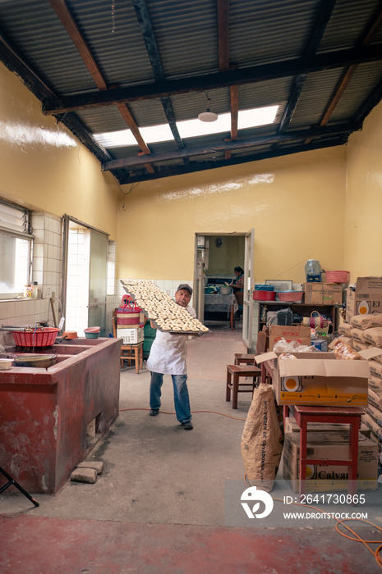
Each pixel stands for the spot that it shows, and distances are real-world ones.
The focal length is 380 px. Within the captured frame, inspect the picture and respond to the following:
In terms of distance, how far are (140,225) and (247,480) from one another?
6.37 meters

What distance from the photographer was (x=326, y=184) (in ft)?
25.8

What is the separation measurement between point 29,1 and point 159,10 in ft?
3.70

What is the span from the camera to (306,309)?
753 centimetres

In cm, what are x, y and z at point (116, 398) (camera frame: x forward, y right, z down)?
(408, -79, 118)

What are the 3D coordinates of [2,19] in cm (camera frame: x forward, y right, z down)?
(348, -171, -243)

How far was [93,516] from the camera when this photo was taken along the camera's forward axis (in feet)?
7.69

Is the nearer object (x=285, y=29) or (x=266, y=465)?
(x=266, y=465)

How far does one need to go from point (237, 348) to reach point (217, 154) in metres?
3.90

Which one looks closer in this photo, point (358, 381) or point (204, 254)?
point (358, 381)

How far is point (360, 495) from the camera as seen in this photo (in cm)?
265

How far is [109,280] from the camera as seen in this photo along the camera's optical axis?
328 inches

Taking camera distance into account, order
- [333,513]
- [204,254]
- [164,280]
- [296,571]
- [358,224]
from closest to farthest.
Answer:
[296,571] → [333,513] → [358,224] → [164,280] → [204,254]

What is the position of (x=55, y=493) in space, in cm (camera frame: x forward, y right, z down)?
(257, -91, 138)

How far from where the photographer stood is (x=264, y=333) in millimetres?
4738

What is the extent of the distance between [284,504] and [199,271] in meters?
6.99

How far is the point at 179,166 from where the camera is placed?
8.06 metres

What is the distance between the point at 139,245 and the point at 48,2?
5367mm

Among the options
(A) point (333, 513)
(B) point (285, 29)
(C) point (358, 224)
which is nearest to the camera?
(A) point (333, 513)

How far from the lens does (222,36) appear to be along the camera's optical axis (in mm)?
3871

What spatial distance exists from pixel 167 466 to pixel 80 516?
875 mm

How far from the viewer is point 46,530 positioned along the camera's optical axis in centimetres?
219

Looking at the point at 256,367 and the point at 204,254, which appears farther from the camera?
the point at 204,254
